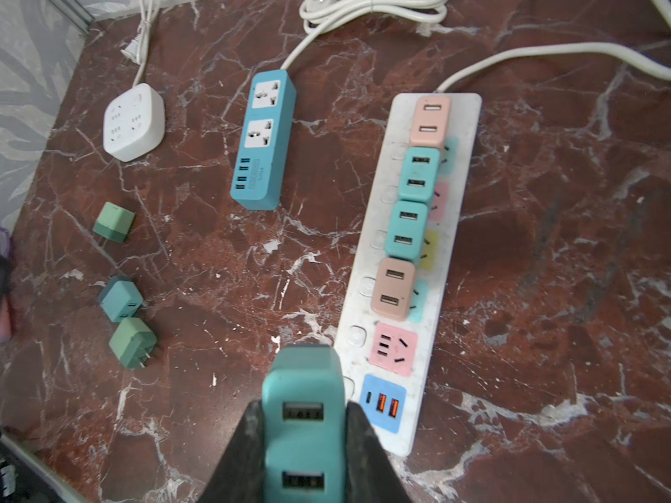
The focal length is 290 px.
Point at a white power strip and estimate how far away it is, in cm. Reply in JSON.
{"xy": [357, 321], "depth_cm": 25.6}
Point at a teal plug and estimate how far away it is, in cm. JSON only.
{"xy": [304, 384], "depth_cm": 7.7}
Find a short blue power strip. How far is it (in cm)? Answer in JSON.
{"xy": [273, 94], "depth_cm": 34.6}
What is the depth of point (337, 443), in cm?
7.2
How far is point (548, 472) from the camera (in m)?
0.213
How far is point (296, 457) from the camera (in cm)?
7.0
